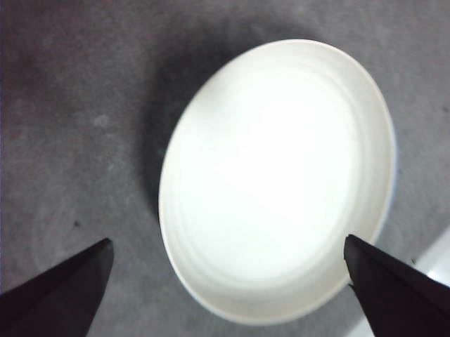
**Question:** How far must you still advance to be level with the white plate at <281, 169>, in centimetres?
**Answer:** 13.1 centimetres.

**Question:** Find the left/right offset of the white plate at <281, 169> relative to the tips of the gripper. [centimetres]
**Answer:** Right by 4.0 centimetres.

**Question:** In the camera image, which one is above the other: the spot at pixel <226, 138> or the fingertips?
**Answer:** The spot at pixel <226, 138>.

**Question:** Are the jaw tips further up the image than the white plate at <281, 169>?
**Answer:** No.

